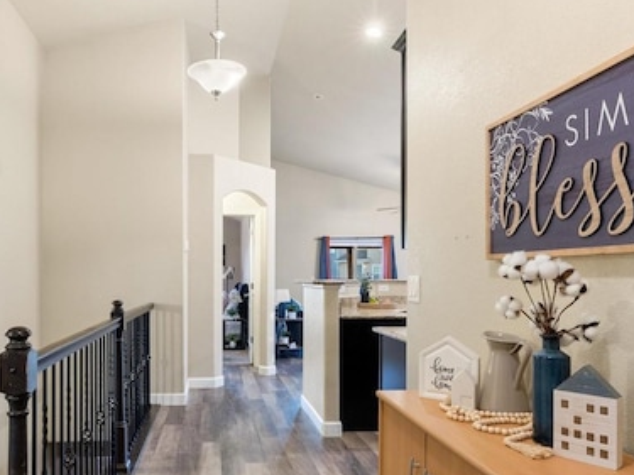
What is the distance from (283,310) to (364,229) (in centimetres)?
308

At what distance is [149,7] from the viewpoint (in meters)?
4.90

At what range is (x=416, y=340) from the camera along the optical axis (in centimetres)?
240

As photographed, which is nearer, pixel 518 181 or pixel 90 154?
pixel 518 181

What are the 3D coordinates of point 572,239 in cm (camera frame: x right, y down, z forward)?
(65, 1, 145)

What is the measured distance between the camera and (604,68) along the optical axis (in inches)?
52.8

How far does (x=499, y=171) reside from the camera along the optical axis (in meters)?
1.80

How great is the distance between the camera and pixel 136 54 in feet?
17.0

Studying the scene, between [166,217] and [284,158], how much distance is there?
6.07 meters

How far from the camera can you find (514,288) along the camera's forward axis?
1.72 metres

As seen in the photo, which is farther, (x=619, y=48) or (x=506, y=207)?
(x=506, y=207)

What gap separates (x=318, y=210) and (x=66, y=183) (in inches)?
266

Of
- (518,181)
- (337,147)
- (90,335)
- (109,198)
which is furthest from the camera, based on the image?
(337,147)

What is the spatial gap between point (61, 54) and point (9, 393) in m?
4.71

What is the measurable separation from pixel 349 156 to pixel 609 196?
8722 mm

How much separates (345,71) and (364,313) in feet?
11.8

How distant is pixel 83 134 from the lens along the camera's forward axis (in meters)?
4.96

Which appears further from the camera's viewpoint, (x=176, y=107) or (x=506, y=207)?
(x=176, y=107)

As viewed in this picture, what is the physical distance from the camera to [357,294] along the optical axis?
5.10 metres

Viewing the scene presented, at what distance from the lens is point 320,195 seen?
36.8ft

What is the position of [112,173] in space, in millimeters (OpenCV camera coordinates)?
(-2100, -657, 4992)

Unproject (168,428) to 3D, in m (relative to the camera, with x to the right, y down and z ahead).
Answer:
(-1.32, 1.70, 4.20)

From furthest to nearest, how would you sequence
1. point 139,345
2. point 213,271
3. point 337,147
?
point 337,147
point 213,271
point 139,345
